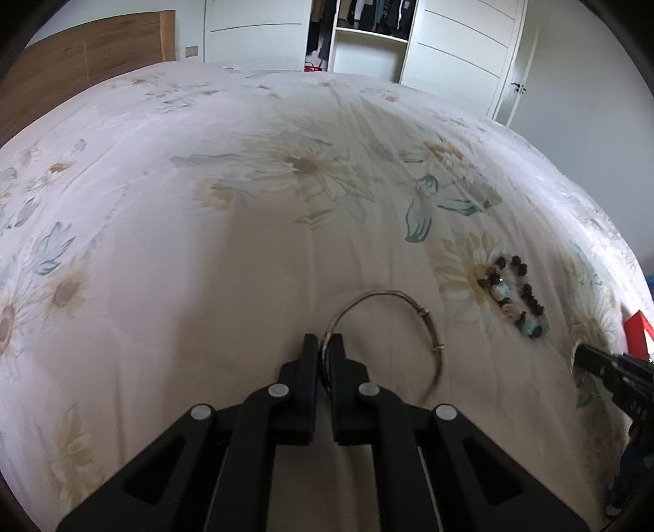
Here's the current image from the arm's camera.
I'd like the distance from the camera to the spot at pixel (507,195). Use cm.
Around 22.6 cm
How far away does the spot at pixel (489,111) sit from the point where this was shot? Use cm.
Around 133.6 cm
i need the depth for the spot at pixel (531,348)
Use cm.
Around 13.2 cm
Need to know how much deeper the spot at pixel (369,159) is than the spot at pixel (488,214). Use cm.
Around 4.8 cm
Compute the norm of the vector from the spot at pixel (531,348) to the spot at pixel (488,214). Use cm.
Around 12.9 cm
